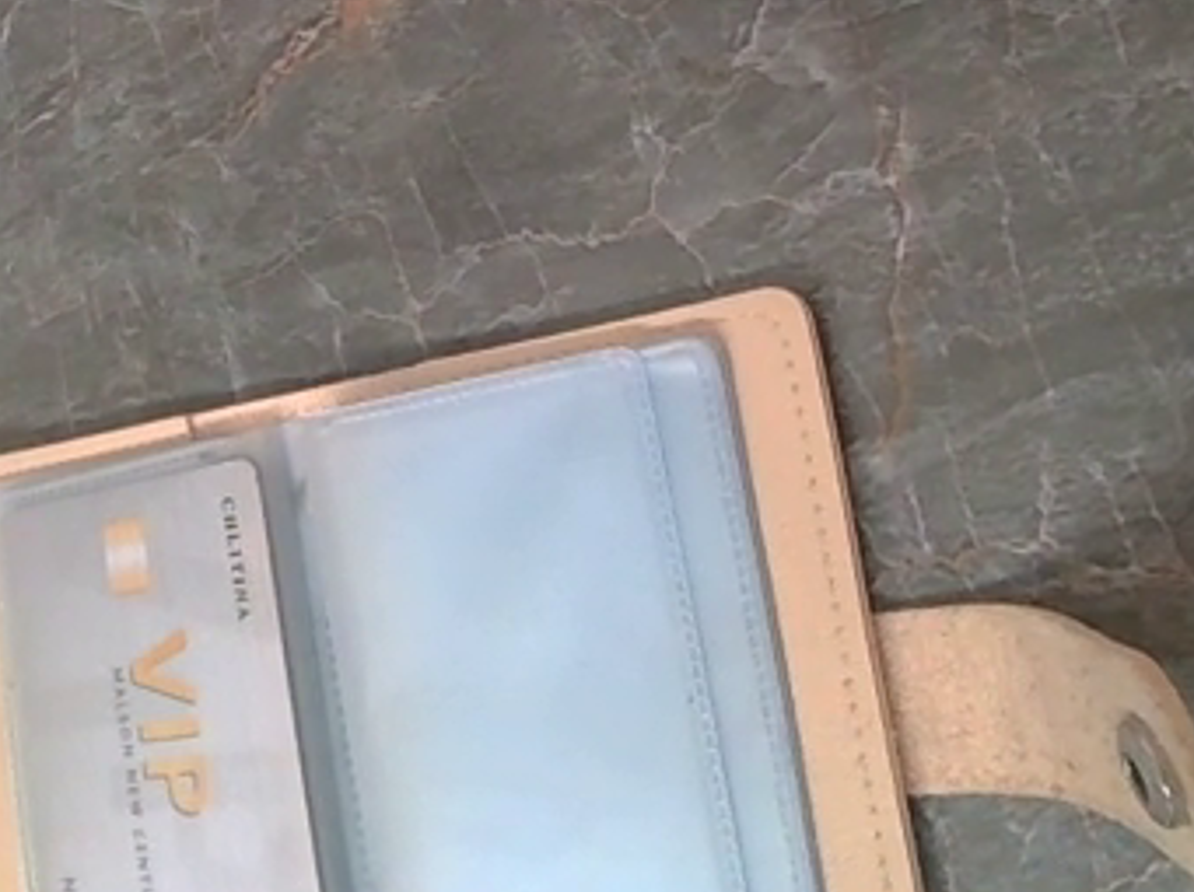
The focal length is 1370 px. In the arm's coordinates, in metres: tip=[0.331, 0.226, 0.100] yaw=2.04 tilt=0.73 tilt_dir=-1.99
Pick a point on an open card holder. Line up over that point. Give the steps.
Open card holder: pixel (789, 512)
Where the gripper would land: (904, 599)
Offset right in the picture ≈ -0.013 m
Offset up in the picture ≈ 0.010 m
Picture right, in the arm's axes = (cos(yaw), sin(yaw)) = (cos(2.04), sin(2.04)) = (-0.452, 0.892)
Picture up, in the arm's axes = (-sin(yaw), cos(yaw)) = (-0.892, -0.452)
Move = offset right × picture right + offset up × picture up = -0.013 × (-0.452, 0.892) + 0.010 × (-0.892, -0.452) = (-0.003, -0.016) m
Target = tip + move = (0.331, 0.226) + (-0.003, -0.016) = (0.328, 0.210) m
Distance to move = √((-0.003)² + (-0.016)²) = 0.016 m
Already lined up (within 0.02 m)? 0.016 < 0.02, so yes
